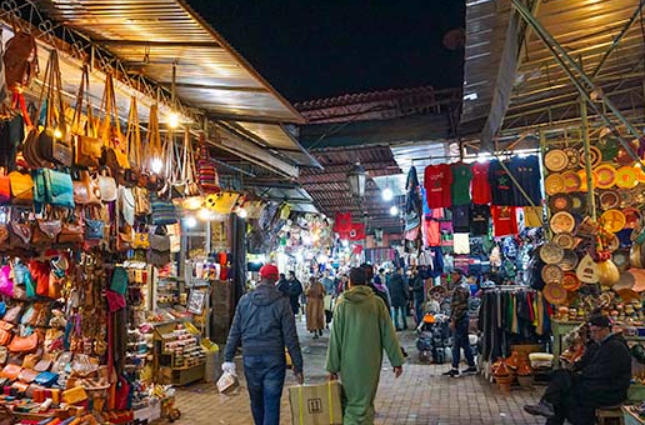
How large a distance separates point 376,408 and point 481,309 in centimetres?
297

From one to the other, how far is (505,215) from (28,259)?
8.00 meters

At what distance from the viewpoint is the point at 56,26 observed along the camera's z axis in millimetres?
5371

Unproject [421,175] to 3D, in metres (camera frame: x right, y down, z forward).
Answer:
(2.26, -0.84, 13.70)

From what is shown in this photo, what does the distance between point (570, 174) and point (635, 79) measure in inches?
64.3

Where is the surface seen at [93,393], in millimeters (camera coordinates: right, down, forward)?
(-2456, 1933, 6339)

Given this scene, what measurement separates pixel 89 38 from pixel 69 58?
0.39 m

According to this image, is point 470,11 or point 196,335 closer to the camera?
point 470,11

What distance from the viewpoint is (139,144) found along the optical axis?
653cm

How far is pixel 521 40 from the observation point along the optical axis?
21.2ft

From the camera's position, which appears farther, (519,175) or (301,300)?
(301,300)

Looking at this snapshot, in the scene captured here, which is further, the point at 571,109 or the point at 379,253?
the point at 379,253

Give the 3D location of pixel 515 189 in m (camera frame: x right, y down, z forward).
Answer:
(3.30, -0.39, 10.30)

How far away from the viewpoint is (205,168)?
8.27m

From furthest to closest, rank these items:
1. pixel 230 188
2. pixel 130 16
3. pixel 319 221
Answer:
1. pixel 319 221
2. pixel 230 188
3. pixel 130 16

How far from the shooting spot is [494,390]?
29.8 feet

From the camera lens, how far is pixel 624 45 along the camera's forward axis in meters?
7.49

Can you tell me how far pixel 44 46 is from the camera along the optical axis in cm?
515

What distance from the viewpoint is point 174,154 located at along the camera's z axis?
7721 mm

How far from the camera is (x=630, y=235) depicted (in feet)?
29.4

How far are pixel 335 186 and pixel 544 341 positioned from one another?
8.70 m

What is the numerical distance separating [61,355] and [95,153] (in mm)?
2435

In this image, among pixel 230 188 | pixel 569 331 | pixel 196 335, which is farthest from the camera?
pixel 230 188
